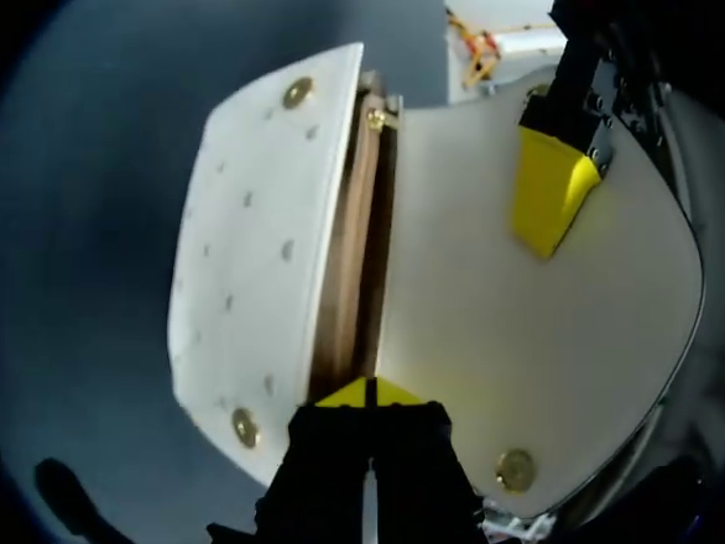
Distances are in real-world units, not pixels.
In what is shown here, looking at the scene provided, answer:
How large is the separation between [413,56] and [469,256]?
40.7 centimetres

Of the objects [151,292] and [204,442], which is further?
[204,442]

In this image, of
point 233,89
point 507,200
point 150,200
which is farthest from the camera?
point 233,89

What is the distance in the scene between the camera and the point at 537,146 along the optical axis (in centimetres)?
6.1

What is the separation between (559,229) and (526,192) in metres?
0.02

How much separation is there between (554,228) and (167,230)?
21.3cm

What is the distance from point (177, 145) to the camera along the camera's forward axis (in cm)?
13.8

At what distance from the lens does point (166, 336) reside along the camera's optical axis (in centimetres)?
14.9

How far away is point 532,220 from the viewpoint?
0.07 m

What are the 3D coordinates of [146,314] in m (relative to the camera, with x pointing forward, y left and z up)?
(0.137, 0.152, -0.029)

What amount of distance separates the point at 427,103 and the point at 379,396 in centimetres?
42.0

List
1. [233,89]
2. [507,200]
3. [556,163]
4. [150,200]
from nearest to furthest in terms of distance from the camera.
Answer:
[556,163]
[507,200]
[150,200]
[233,89]

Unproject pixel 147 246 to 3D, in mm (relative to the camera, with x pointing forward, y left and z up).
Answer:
(135, 147, 18)

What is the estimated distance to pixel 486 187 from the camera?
97 millimetres

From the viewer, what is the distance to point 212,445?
171 mm

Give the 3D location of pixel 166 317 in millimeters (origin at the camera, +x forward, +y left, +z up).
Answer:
(149, 141, -31)

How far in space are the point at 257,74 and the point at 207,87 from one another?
48 millimetres

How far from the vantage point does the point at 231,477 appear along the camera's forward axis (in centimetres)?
18.2

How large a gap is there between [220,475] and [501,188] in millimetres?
318

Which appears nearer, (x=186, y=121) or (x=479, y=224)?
(x=479, y=224)

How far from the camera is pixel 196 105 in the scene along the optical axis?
14.0 centimetres

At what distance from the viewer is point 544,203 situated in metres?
0.07
